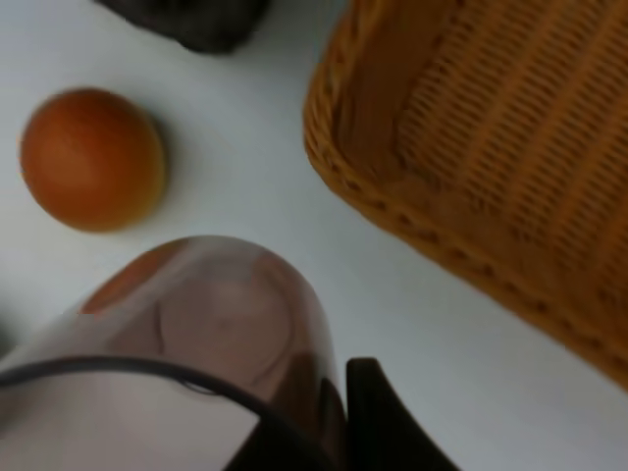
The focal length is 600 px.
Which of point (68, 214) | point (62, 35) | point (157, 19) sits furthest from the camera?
point (62, 35)

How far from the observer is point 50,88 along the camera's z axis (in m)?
0.33

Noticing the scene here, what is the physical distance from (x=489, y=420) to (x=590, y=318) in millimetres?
173

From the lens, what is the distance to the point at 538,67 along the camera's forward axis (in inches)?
11.27

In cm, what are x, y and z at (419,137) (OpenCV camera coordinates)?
(5.0, -4.8, 28.7)

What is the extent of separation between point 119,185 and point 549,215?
0.20 meters

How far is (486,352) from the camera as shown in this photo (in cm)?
31.8

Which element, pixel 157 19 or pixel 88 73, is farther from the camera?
pixel 88 73

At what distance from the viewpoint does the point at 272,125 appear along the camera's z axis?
1.048 ft

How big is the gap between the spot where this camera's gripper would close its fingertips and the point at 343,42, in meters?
0.16

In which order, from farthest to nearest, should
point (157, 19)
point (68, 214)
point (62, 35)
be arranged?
point (62, 35), point (68, 214), point (157, 19)

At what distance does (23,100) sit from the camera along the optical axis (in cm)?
32.6

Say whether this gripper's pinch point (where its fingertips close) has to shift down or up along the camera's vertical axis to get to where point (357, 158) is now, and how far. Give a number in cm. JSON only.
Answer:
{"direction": "up", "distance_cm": 6.3}

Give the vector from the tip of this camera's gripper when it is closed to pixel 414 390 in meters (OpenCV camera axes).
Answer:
(0.049, 0.051, 0.196)

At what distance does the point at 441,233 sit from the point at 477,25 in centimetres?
11.7

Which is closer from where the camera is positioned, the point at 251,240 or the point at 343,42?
the point at 343,42

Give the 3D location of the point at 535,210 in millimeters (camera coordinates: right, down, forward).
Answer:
(102, -13, 281)

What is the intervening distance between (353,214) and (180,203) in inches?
3.66

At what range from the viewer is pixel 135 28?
12.86 inches

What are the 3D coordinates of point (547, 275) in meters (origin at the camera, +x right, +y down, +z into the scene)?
(0.100, 0.016, 0.260)

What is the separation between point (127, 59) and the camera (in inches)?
12.80

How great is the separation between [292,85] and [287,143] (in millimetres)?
31

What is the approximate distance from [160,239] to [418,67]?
0.16 meters

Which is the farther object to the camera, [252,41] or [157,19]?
[252,41]

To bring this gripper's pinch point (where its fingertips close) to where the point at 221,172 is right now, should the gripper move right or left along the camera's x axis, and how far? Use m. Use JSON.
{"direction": "left", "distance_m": 0.053}

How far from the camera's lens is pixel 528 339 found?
318mm

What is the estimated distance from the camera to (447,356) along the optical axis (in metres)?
0.32
